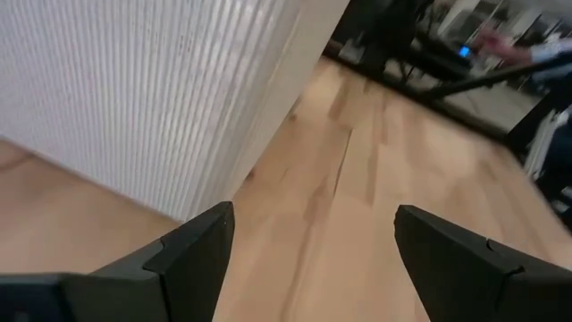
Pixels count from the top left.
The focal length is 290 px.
> How much farther off is the surface at (98, 195) than the surface at (195, 146)? [mm] Digits only.
33
> How far apart, point to point, are the surface at (441, 87) and the surface at (499, 194)? [mm] Digits only.
296
> In this photo, does the surface at (397, 145) lie less than 640 mm from the point the shot was taken from?
yep
> What's the distance between the surface at (397, 145) and the surface at (86, 148)? [mm] Digits only.
387
> Find which of the surface at (306, 257) and the surface at (441, 87) lies farther from the camera.
surface at (441, 87)
> Compute the depth of the surface at (499, 194) in camera coordinates. [mm] Digits only.
438
